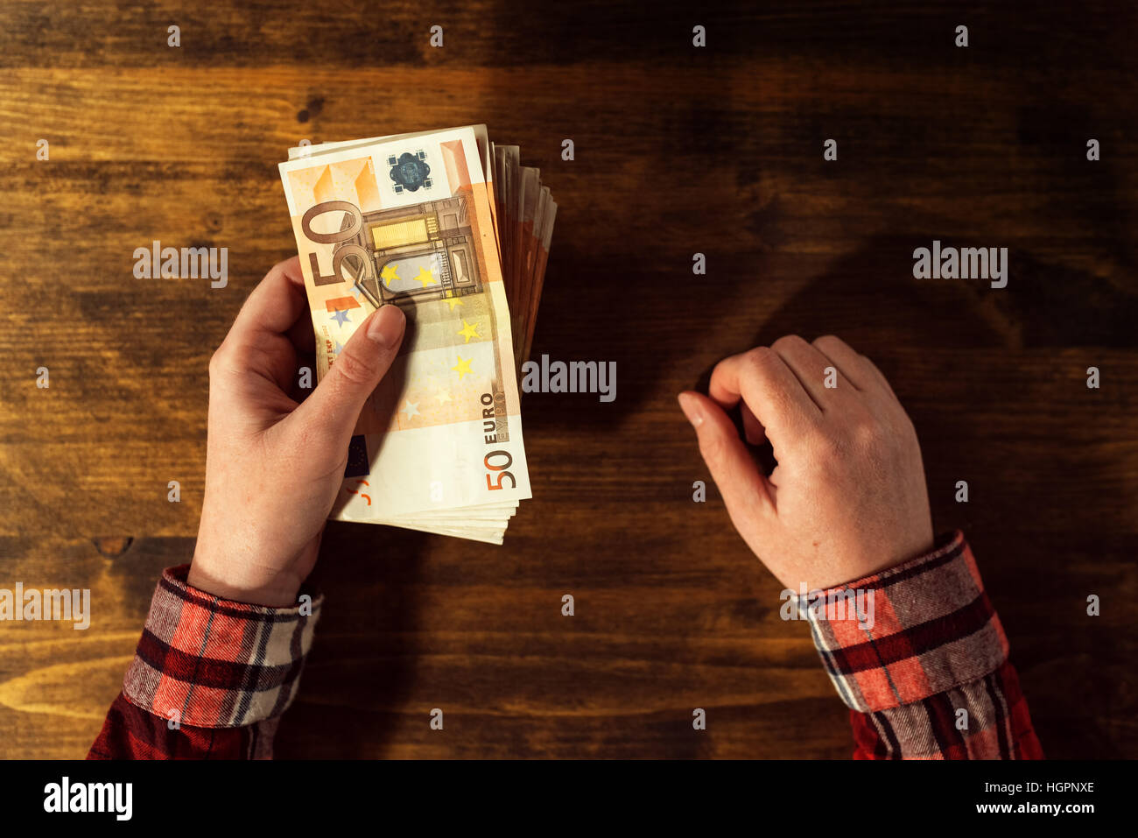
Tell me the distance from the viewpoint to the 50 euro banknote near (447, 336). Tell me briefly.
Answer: About 32.8 cm from the camera.
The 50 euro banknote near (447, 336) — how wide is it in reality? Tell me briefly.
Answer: 7.0 cm
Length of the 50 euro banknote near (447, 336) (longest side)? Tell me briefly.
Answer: Maybe 14.6 cm.
